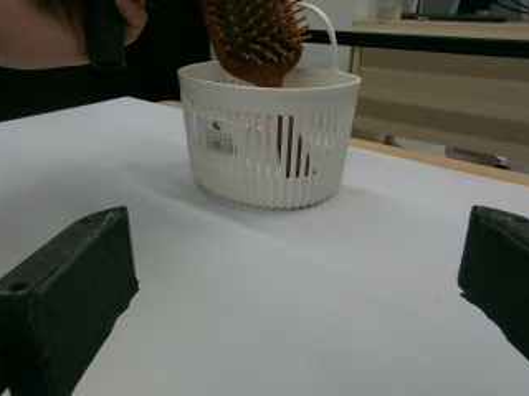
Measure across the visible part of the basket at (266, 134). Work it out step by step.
True size ≈ 16.7 cm
Opposite edges: (190, 166), (358, 77)
Size in pixels = √((358 - 190)² + (166 - 77)²) = 190 px
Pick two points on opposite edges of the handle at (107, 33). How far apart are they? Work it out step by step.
True size ≈ 2.3 cm
Opposite edges: (86, 35), (122, 33)
Size in pixels = √((122 - 86)² + (35 - 33)²) = 36 px
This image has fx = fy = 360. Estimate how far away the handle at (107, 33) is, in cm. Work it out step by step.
Depth = focal length × true size / size in pixels = 360 × 2.3 / 36 = 23.0 cm
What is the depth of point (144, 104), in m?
0.617
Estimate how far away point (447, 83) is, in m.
1.260
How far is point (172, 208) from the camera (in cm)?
30.6
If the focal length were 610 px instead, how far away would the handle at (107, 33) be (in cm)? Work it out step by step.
Depth = focal length × true size / size in pixels = 610 × 2.3 / 36 = 39.0 cm
